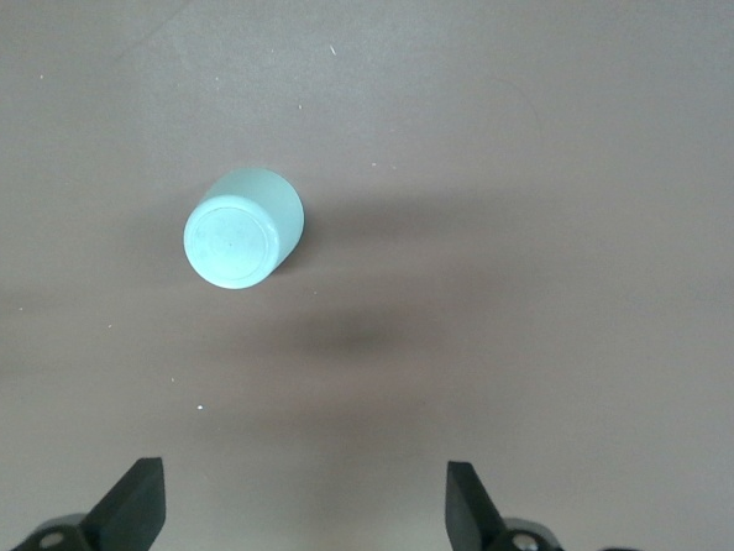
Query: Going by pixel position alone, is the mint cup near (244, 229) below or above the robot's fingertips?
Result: above
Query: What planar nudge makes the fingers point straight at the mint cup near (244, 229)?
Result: left: 0.04 m; up: 0.09 m
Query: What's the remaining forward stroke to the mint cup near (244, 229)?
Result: approx. 0.12 m
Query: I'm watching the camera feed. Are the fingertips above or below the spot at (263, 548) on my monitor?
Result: above
